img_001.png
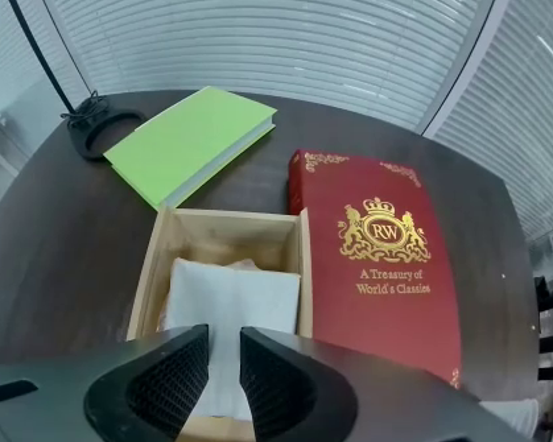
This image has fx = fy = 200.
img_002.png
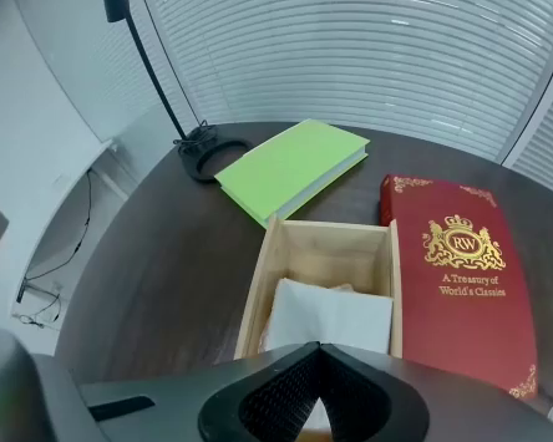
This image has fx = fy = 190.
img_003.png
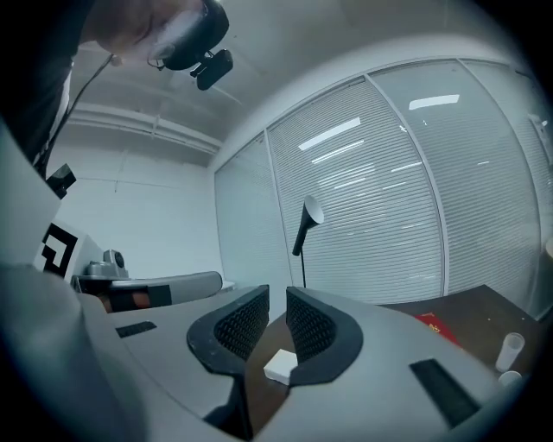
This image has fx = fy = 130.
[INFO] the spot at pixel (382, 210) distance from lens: 25 inches
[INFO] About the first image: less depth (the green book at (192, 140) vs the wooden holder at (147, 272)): the wooden holder
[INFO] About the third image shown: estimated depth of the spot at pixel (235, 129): 58 inches
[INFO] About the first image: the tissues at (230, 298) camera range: 5 inches
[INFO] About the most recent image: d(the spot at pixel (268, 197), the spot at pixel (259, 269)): 28 inches
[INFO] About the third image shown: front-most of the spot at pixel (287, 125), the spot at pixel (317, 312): the spot at pixel (317, 312)
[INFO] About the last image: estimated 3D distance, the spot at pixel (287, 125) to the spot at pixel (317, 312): 52 inches
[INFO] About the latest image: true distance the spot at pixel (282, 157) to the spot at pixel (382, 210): 34 inches
